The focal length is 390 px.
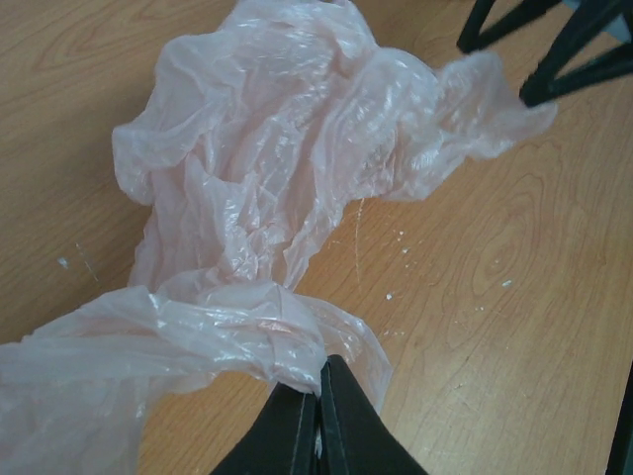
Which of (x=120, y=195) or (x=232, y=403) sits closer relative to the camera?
(x=232, y=403)

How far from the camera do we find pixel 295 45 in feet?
0.810

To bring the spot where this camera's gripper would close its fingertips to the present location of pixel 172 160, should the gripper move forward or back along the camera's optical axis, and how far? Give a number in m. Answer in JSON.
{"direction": "forward", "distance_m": 0.111}

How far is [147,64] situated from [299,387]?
330 mm

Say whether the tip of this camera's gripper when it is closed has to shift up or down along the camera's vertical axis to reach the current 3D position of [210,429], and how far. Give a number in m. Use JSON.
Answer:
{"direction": "down", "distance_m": 0.073}

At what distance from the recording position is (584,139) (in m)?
0.419

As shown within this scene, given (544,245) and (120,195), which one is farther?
(544,245)

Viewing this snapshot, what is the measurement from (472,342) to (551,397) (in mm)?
68

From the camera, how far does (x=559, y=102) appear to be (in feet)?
1.435

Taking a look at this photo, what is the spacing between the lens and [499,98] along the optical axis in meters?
0.276

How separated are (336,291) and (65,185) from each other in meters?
0.198

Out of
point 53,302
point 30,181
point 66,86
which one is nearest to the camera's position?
point 53,302

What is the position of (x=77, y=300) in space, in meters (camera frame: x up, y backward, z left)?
(-0.037, -0.230, 0.141)

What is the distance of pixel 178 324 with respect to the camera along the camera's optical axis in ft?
0.347

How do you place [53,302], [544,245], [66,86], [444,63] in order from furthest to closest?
[444,63] → [544,245] → [66,86] → [53,302]

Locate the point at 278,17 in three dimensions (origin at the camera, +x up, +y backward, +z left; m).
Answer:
(0.138, -0.239, 0.022)

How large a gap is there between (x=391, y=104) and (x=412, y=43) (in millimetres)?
219

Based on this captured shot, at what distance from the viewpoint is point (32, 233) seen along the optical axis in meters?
0.240

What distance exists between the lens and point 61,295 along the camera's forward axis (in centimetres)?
22.9

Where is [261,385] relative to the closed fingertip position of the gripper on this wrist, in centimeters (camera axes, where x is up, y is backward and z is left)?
(-5.4, -13.9, 3.3)

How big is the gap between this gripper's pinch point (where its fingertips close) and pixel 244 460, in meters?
0.043

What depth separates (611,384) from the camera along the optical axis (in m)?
0.292

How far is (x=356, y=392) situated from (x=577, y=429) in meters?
0.285

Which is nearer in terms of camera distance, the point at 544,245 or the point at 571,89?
the point at 571,89

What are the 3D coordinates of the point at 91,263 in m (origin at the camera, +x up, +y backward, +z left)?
(-0.016, -0.241, 0.139)

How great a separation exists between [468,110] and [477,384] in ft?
0.628

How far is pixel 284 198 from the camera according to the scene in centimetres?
23.4
